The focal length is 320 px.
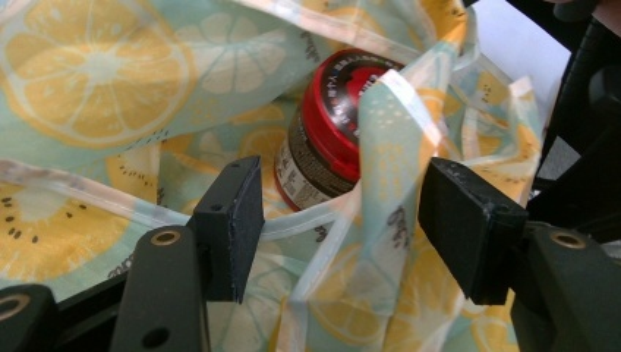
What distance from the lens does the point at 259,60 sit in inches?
6.32

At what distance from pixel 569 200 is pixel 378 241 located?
1.342 feet

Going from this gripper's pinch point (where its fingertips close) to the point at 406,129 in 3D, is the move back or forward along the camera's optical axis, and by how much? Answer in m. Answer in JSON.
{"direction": "back", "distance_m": 0.027}

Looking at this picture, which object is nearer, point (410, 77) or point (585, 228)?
point (410, 77)

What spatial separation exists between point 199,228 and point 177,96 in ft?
0.34

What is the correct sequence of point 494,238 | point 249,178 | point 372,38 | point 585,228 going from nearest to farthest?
point 494,238 → point 249,178 → point 372,38 → point 585,228

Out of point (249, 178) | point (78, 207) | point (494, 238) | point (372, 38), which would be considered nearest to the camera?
point (494, 238)

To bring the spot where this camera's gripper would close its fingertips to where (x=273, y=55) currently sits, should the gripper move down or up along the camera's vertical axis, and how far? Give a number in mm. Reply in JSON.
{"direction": "up", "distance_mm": 63}

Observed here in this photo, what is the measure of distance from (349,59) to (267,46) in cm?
4.3

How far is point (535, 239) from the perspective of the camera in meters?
0.06

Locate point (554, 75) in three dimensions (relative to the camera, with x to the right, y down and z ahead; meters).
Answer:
(0.278, -0.115, 0.360)

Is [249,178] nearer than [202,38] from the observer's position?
Yes

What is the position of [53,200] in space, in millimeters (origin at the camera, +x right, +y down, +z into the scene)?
(-97, 9, 118)

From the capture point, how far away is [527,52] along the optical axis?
364 mm

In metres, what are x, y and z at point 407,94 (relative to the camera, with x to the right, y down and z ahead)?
(0.026, -0.022, 0.086)

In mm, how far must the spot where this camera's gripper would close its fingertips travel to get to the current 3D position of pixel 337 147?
22

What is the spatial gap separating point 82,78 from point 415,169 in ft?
0.49

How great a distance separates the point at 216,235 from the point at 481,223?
59mm

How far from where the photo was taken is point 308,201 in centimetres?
16.8

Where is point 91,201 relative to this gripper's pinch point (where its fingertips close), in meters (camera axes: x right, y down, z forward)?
(-0.092, 0.008, 0.007)

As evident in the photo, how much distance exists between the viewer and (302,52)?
161 mm

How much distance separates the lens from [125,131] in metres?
0.15

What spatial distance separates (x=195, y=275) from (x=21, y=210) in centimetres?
10.2

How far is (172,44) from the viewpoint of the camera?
0.500ft

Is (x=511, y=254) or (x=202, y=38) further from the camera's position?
(x=202, y=38)

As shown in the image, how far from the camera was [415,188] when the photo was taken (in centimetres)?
8.5

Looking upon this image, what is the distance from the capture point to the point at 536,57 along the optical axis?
0.36 m
